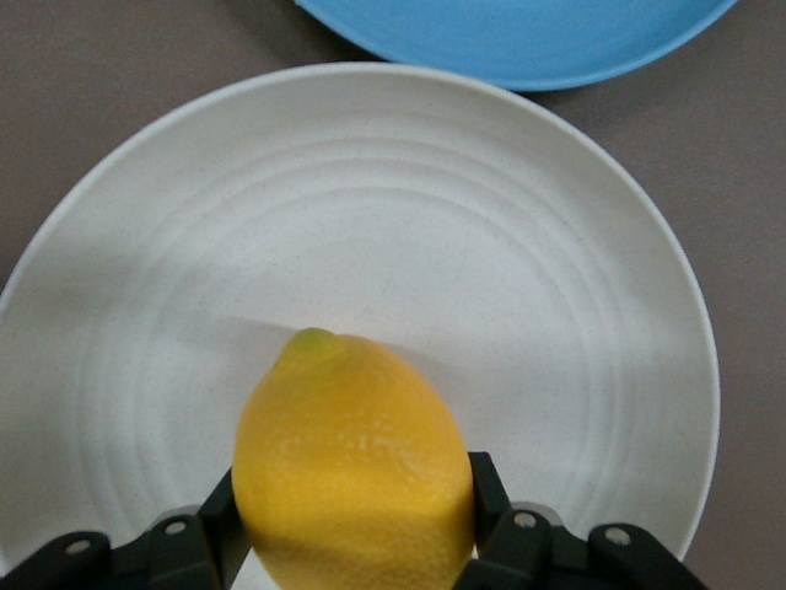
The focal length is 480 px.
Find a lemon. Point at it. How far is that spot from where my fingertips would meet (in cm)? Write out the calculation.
Where the fingertips would meet: at (364, 470), depth ≈ 16.4 cm
Lemon: at (353, 472), depth ≈ 11.0 cm
Forward = object depth - fingertip depth = 11.0 - 16.4 = -5.4 cm
Right of the fingertips ≈ 0.1 cm
Down from the fingertips ≈ -1.9 cm
Straight-line distance = sqrt(forward^2 + right^2 + down^2) = sqrt((-5.4)^2 + 0.1^2 + (-1.9)^2) = 5.7 cm
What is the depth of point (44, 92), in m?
0.147
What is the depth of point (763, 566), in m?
0.204
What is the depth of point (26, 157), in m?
0.149
